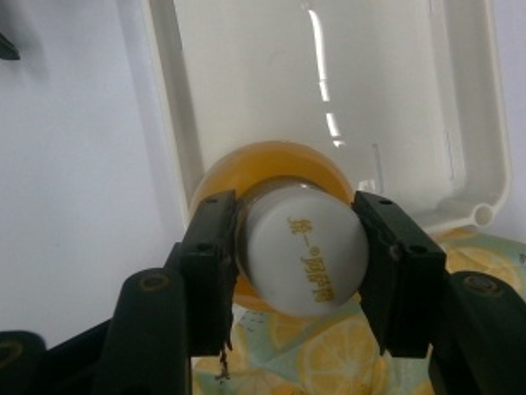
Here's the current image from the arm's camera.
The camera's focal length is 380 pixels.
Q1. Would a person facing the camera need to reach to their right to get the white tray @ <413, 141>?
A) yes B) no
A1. B

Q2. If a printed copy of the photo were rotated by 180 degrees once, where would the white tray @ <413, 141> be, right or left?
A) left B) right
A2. A

